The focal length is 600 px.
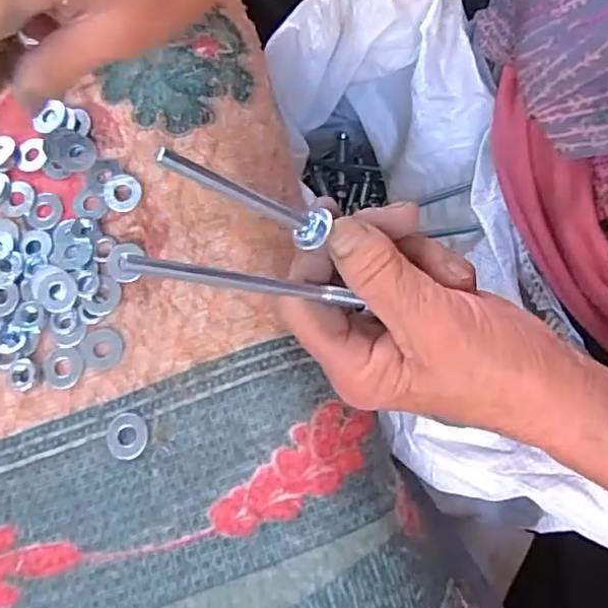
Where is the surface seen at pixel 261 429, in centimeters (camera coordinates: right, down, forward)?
(-1.8, 5.1, 25.6)

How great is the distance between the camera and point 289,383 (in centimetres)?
26.2

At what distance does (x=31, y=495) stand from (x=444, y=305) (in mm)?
191

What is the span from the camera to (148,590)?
0.25 meters

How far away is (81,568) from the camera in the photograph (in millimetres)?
252

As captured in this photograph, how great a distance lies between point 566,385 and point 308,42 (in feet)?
0.91

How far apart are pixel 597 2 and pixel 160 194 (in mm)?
201

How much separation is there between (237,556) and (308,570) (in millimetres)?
29

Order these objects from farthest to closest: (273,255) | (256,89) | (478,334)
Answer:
(256,89), (273,255), (478,334)

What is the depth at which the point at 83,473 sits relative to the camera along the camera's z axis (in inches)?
10.30

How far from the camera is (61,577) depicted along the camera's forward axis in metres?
0.25

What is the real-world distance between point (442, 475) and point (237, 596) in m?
0.12

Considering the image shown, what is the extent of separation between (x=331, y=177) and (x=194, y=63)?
0.24 m

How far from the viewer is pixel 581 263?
31.1cm

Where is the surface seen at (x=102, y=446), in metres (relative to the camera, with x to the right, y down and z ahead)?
(-0.088, 0.060, 0.263)

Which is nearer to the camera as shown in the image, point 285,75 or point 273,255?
point 273,255

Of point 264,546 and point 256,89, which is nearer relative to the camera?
point 264,546

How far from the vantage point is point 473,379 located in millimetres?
226

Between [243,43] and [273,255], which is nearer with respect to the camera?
[273,255]

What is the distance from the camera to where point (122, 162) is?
0.957ft

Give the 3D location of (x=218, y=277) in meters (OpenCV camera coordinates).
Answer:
(-0.031, -0.010, 0.213)

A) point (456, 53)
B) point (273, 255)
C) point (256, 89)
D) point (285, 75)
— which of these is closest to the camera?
point (273, 255)

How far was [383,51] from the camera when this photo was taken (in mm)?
391
